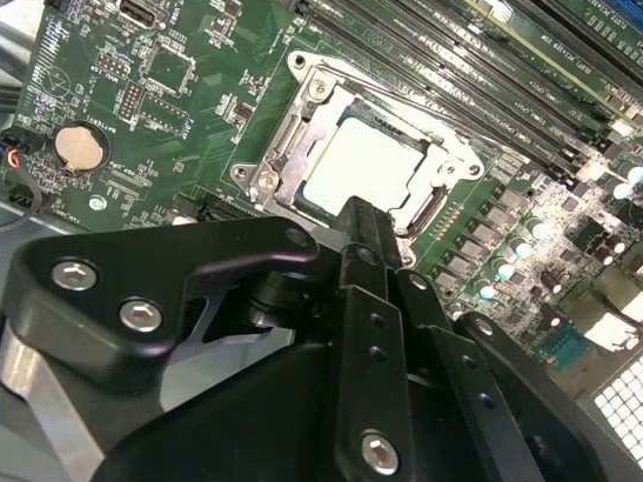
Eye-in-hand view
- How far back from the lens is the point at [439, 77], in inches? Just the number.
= 7.9
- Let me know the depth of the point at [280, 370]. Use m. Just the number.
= 0.078
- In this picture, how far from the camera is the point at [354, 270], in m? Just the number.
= 0.113
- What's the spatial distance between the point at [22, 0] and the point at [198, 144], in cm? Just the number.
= 9.2
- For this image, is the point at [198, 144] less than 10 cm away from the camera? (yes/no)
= No
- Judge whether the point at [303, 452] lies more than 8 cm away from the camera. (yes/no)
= No
